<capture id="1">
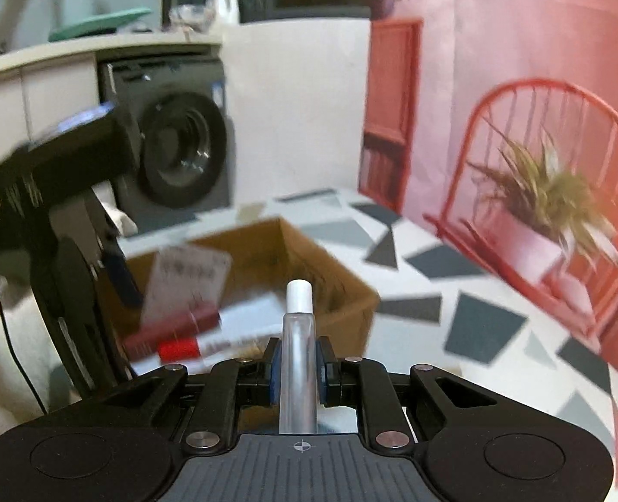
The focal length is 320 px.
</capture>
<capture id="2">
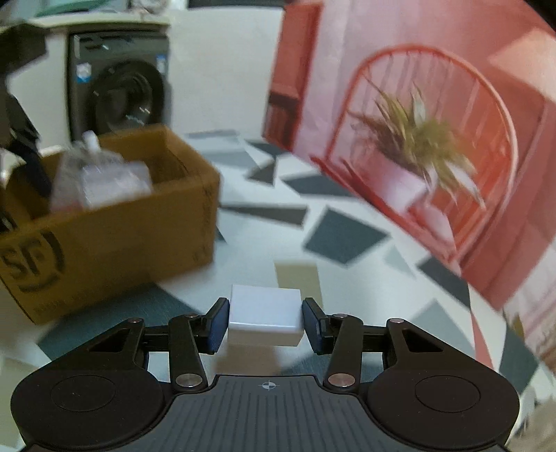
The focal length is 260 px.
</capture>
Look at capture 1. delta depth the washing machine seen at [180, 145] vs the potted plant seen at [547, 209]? Along the optical axis, the washing machine seen at [180, 145] lies beyond the potted plant seen at [547, 209] by 87.1 cm.
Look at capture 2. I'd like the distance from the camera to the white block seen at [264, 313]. Measured from the camera, the white block seen at [264, 313] is 12.6 cm away.
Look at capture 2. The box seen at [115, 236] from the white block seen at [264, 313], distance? The real-world distance between the box seen at [115, 236] and the white block seen at [264, 313] is approximately 13.3 cm.
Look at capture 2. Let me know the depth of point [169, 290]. The camera's distance to point [169, 290] comes out to 23.5 cm.
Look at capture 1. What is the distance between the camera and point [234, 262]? From the look of it, point [234, 262] is 32.8 cm from the camera.
